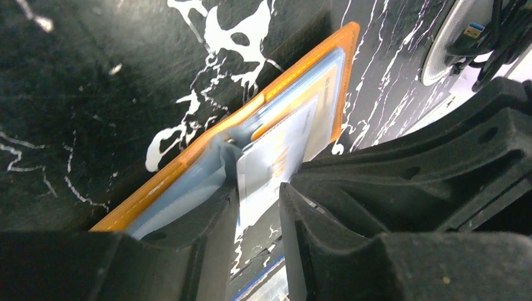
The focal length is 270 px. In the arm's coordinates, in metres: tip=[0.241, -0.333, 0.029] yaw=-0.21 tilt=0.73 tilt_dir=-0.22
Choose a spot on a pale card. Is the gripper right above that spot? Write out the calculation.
Pale card: pixel (276, 160)
Where the gripper would land: (255, 184)
Gap right in the image ≈ 0.015 m
Gap up in the image ≈ 0.009 m
Image right, in the arm's axes = (cos(yaw), sin(yaw)) = (cos(-0.21), sin(-0.21)) = (0.978, -0.208)
Image up, in the arm's axes = (-sin(yaw), cos(yaw)) = (0.208, 0.978)
Move = gap right × image right + gap up × image up = 0.015 × (0.978, -0.208) + 0.009 × (0.208, 0.978) = (0.017, 0.006) m
Target = tip + move = (0.241, -0.333) + (0.017, 0.006) = (0.258, -0.327) m
Distance to move = √(0.017² + 0.006²) = 0.018 m
Lined up (within 0.02 m)? 0.018 < 0.02, so yes
